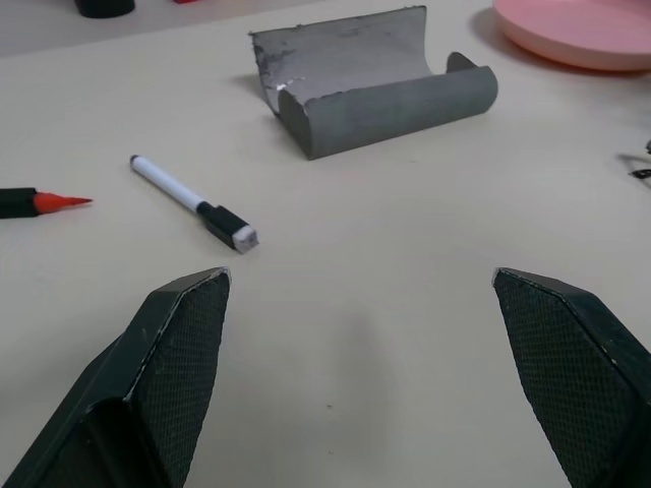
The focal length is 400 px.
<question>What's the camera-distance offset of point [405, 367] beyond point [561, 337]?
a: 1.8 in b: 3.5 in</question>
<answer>b</answer>
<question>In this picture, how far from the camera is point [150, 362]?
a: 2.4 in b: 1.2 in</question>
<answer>a</answer>
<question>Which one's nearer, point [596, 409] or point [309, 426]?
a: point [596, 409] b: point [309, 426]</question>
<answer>a</answer>
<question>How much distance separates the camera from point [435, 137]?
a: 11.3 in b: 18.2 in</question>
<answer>a</answer>
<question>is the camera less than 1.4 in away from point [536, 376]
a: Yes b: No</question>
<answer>b</answer>
